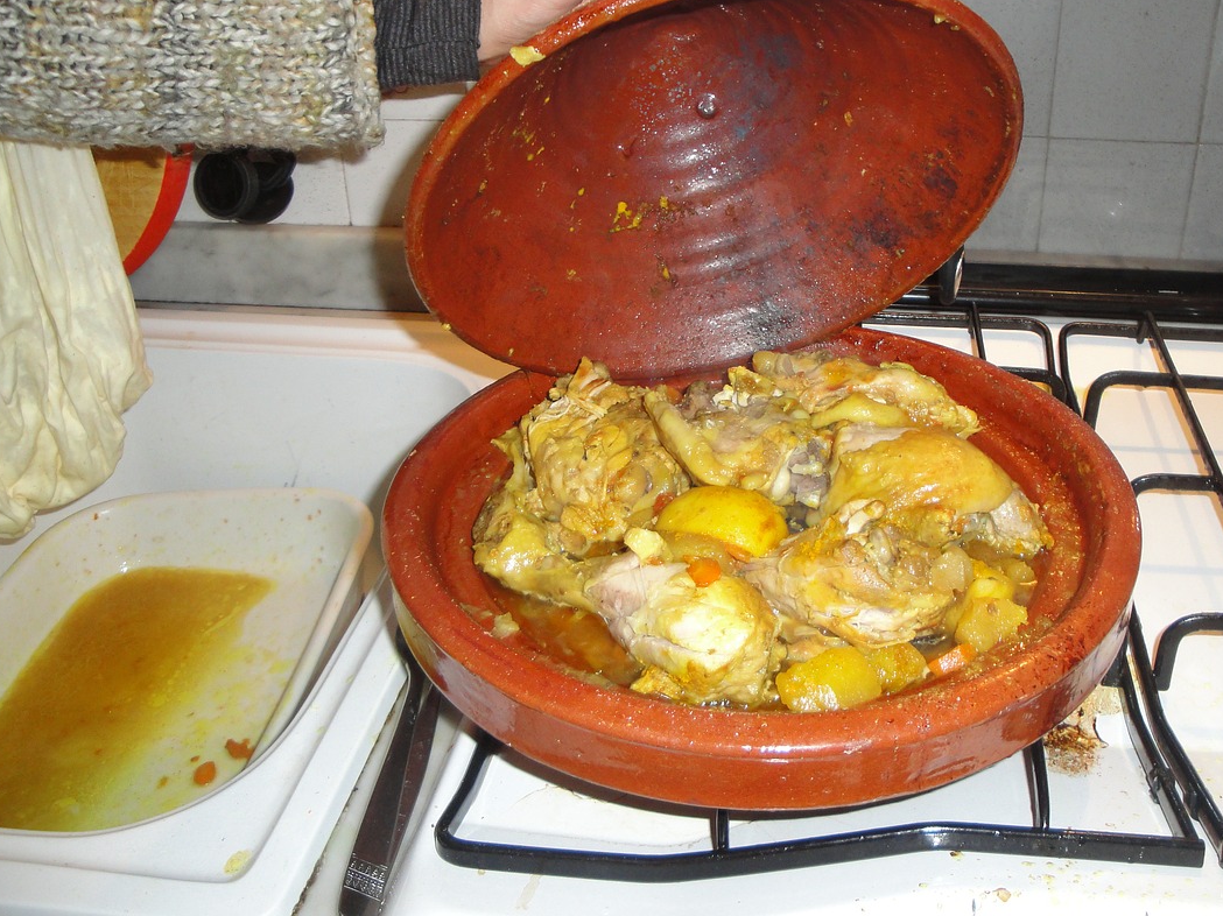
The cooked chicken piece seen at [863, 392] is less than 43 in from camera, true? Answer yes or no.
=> yes
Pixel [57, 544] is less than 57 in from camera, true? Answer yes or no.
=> yes
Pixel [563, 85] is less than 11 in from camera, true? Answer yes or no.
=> no
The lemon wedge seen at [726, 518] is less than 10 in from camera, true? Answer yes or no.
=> no
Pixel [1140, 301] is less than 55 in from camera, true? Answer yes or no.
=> yes
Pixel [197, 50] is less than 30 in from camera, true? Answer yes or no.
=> yes
